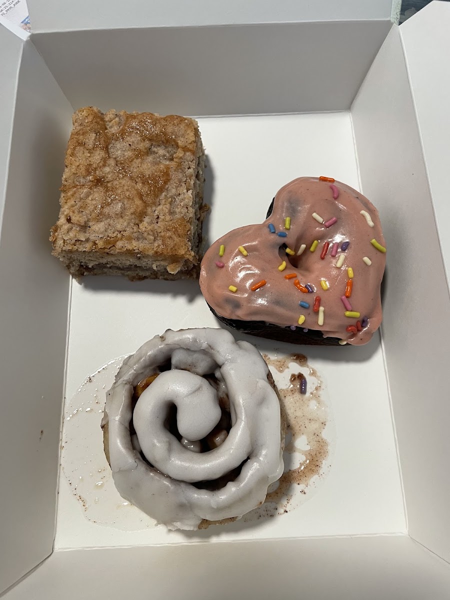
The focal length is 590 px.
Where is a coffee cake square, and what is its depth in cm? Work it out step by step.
Location: (131, 195)
Edge pixels: (126, 276), (137, 113)
Span in the image = √((137 - 126)² + (276 - 113)²) = 163 px
Physical span ≈ 8.7 cm
Distance from the camera = focal length × physical span / span in the image = 590 × 8.7 / 163 = 31.5 cm
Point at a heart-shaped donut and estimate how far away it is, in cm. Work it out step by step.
Location: (302, 267)
Edge pixels: (209, 305), (381, 236)
Span in the image = √((381 - 209)² + (305 - 236)²) = 185 px
Physical span ≈ 9.5 cm
Distance from the camera = focal length × physical span / span in the image = 590 × 9.5 / 185 = 30.3 cm
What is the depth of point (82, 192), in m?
0.308
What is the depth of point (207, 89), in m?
0.353
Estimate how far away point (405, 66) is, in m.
0.300
